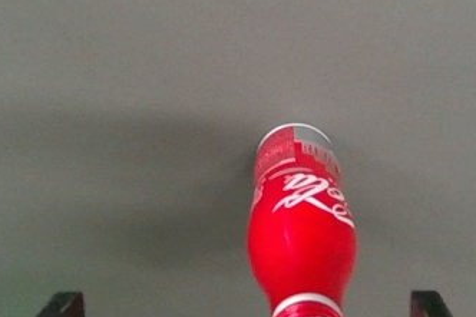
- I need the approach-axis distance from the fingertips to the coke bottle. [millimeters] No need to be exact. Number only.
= 69
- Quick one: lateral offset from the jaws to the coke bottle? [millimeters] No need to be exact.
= right by 20
